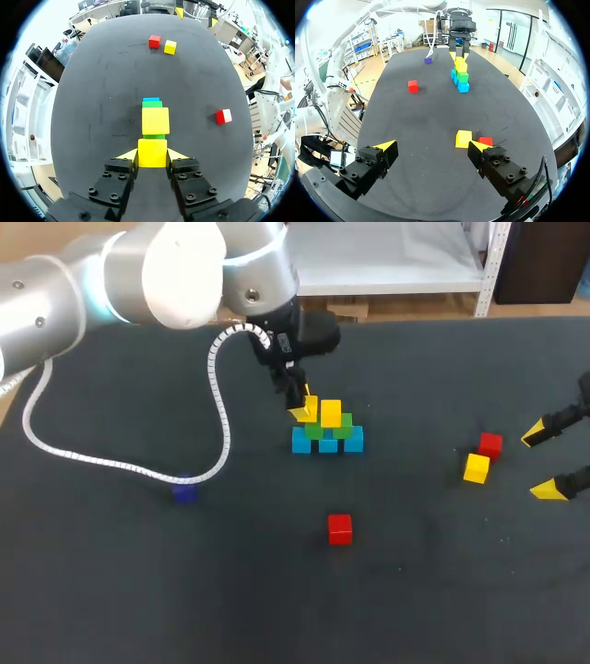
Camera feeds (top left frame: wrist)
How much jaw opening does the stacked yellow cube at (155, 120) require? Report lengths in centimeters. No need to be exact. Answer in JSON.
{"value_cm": 3}
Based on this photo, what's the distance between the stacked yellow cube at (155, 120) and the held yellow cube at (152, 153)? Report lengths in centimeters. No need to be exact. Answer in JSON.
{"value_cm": 4}
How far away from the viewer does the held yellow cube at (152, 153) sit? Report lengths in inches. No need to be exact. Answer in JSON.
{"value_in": 4}
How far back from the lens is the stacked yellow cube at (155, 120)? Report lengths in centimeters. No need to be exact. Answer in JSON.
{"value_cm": 11}
